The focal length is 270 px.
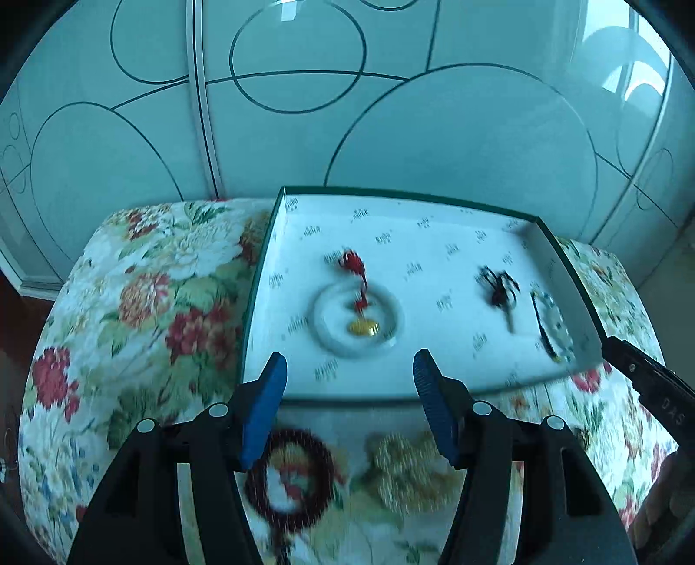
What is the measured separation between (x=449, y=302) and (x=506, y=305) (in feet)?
0.209

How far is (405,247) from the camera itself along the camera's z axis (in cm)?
26.3

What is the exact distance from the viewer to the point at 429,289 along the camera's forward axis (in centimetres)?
23.3

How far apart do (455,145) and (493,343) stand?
0.789 feet

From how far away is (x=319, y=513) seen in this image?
0.118m

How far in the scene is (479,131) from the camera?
0.854ft

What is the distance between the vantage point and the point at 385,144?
0.939 feet

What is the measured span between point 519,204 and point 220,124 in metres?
0.438

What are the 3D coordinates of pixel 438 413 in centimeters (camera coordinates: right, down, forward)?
(3.0, 4.2, 8.1)

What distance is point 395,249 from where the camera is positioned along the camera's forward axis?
0.260m

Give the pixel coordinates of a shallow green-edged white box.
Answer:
[259, 278]

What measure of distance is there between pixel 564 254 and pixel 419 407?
25.5cm

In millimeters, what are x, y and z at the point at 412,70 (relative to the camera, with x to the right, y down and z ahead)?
(67, -238, 209)

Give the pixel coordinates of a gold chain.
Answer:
[406, 472]

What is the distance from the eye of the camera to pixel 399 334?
0.652 feet

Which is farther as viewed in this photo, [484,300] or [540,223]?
[540,223]

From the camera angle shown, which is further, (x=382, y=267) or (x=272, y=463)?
(x=382, y=267)

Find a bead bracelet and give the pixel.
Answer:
(549, 322)

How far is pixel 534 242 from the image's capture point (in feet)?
0.956
